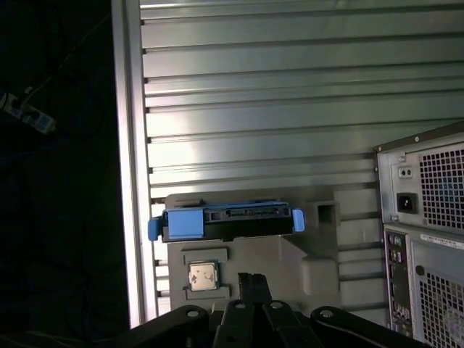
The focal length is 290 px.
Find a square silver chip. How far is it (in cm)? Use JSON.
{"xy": [201, 273], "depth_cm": 34.9}
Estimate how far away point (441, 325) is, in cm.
28.0
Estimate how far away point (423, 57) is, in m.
0.391
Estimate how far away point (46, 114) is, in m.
1.174
